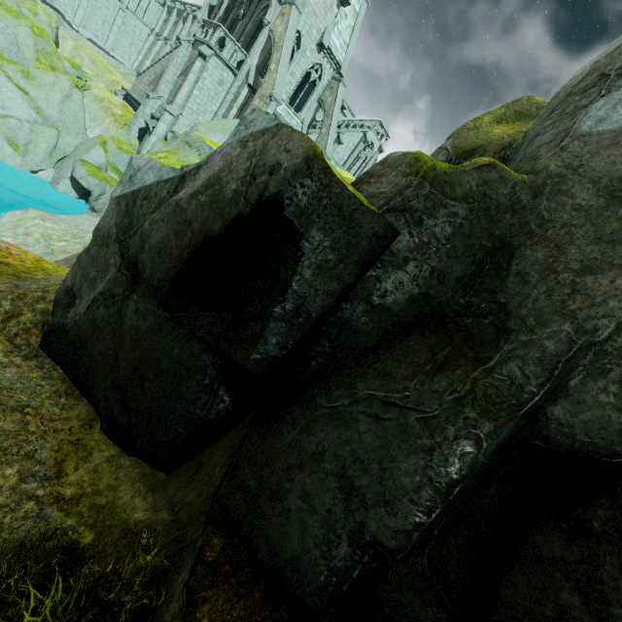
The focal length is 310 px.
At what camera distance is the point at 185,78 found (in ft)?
75.8

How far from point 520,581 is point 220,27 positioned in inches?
1178

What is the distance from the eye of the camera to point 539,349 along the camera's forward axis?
2.52 metres

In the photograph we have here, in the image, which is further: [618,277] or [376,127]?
[376,127]

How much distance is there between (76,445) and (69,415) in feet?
1.69

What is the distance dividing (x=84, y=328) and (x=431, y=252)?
185 inches

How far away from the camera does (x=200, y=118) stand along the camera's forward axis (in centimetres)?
2428

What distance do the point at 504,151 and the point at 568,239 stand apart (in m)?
1.66

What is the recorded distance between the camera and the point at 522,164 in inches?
127

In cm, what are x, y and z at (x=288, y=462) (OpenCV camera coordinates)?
(-25, 165, 340)

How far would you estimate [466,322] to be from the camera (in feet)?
10.1

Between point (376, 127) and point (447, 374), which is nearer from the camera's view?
point (447, 374)

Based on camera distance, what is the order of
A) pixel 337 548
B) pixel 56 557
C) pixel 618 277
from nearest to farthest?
pixel 618 277 → pixel 337 548 → pixel 56 557

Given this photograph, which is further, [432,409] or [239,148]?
[239,148]

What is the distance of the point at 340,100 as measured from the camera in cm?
2770

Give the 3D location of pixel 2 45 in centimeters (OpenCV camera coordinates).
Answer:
(-1871, -1612, 1886)

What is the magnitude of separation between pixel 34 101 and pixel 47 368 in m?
23.8

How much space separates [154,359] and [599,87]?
17.4 ft

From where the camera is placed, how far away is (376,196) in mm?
3137

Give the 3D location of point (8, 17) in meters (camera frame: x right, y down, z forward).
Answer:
(-25.64, -24.82, 26.34)

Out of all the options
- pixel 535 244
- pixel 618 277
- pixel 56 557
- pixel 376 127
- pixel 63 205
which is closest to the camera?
pixel 618 277

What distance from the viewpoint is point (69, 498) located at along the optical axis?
3.87 metres

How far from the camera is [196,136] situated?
5.23 metres
